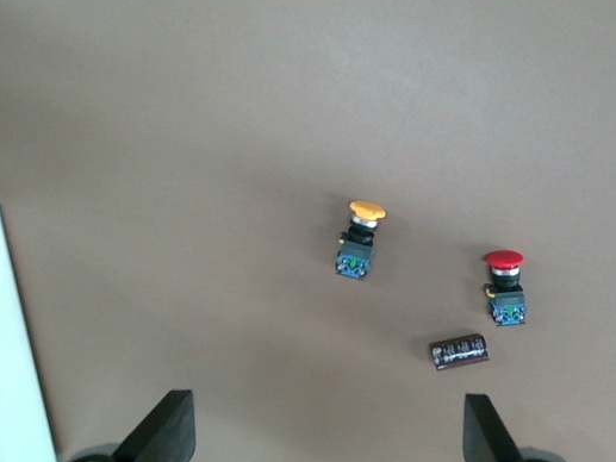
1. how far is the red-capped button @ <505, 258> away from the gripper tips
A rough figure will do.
Around 0.37 m to the red-capped button @ <505, 258>.
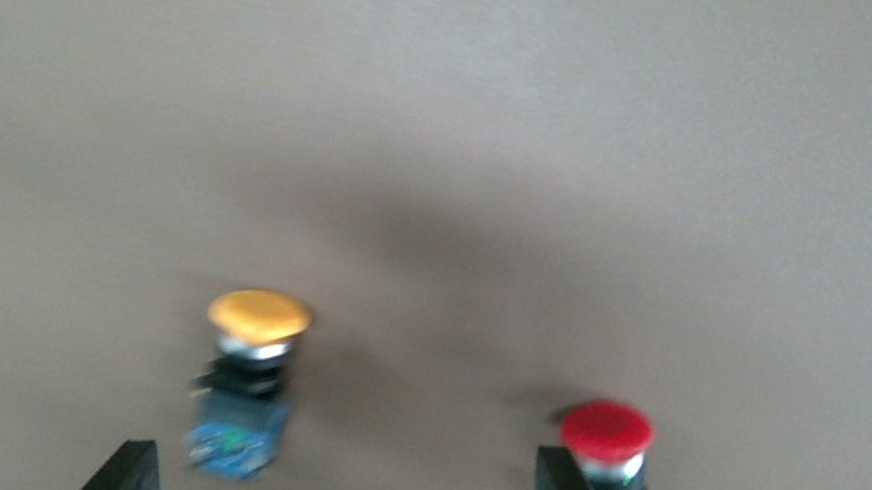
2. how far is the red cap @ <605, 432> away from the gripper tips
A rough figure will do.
Around 0.15 m to the red cap @ <605, 432>.
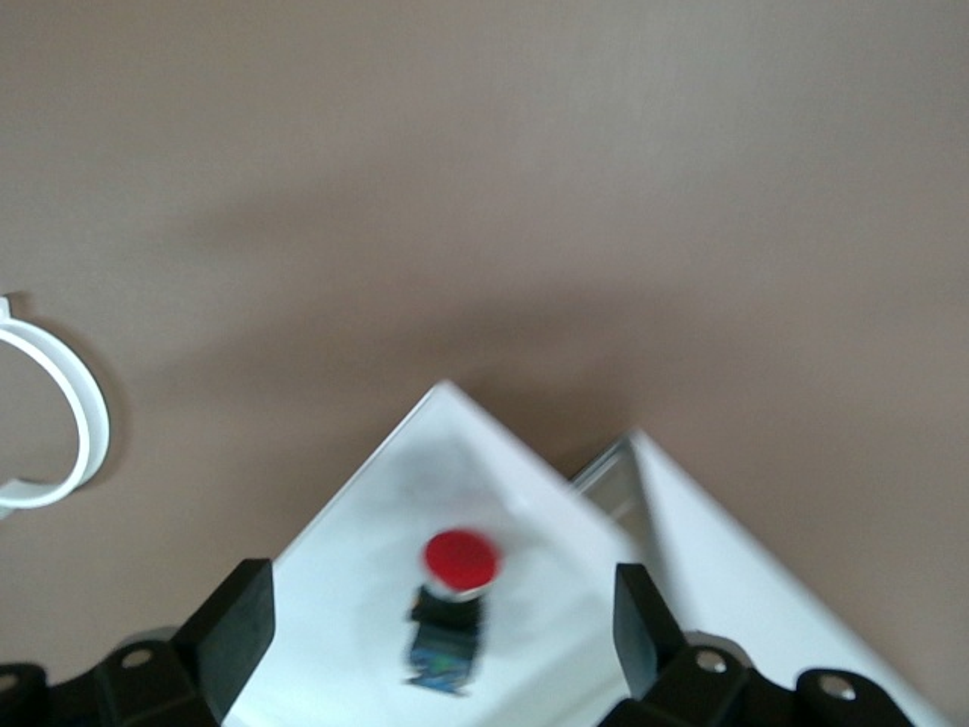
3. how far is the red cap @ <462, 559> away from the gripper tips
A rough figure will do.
Around 0.13 m to the red cap @ <462, 559>.
